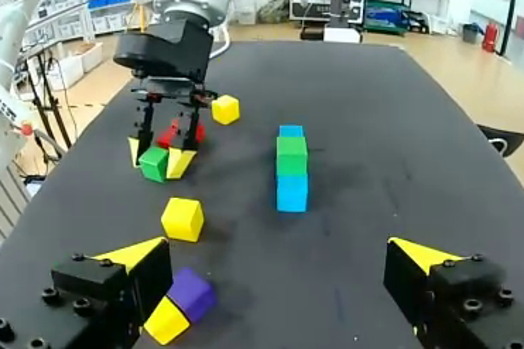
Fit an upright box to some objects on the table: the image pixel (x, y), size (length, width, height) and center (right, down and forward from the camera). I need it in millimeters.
yellow cube: [182, 219], [34, 31, 30], [-76, 48, 285] mm
blue cube: [291, 191], [30, 16, 32], [31, 23, 305] mm

